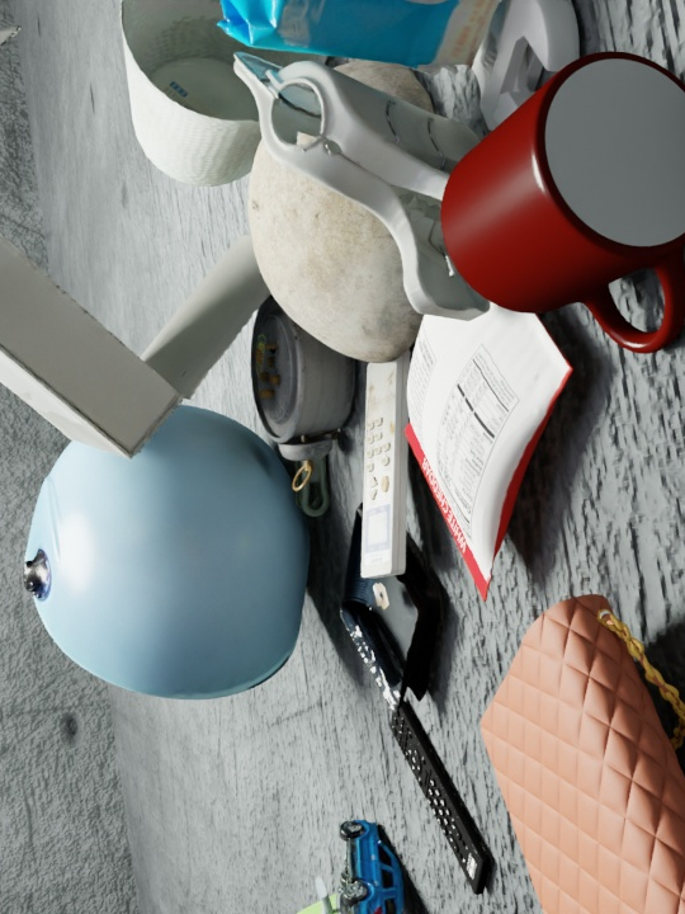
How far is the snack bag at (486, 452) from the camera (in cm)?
57.8
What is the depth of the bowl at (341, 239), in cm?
67.8
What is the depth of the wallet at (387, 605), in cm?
74.2
